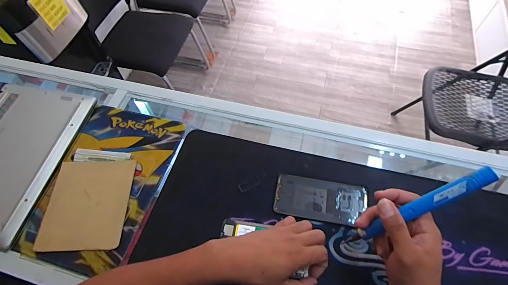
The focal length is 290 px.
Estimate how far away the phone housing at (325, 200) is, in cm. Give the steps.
Endpoints: (275, 192), (366, 207)
Actual size ≈ 15.6 cm
Size in pixels = sqrt((366 - 275)^2 + (207 - 192)^2) = 92 px
Distance from the camera = focal length * actual size / size in pixels = 290 * 15.6 / 92 = 49.2 cm
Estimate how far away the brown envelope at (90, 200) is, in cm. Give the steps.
Endpoints: (34, 251), (136, 162)
Actual size ≈ 23.1 cm
Size in pixels = sqrt((136 - 34)^2 + (251 - 162)^2) = 135 px
Distance from the camera = focal length * actual size / size in pixels = 290 * 23.1 / 135 = 49.6 cm
